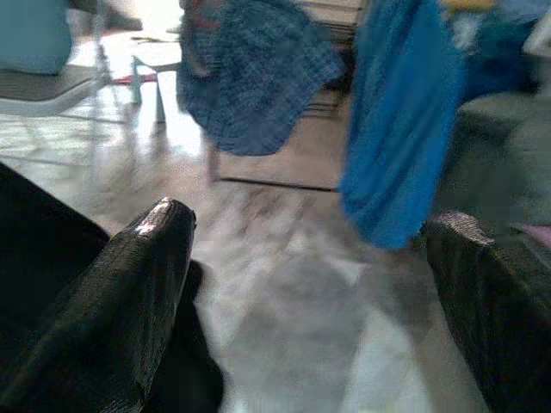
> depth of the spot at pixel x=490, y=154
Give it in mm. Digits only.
811
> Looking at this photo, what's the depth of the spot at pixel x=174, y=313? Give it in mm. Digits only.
87
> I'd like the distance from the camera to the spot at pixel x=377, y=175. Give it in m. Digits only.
0.797
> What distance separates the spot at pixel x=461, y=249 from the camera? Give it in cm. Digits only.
7.9
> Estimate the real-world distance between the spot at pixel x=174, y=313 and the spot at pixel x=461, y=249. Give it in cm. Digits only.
7.1
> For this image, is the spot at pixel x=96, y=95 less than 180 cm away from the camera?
yep
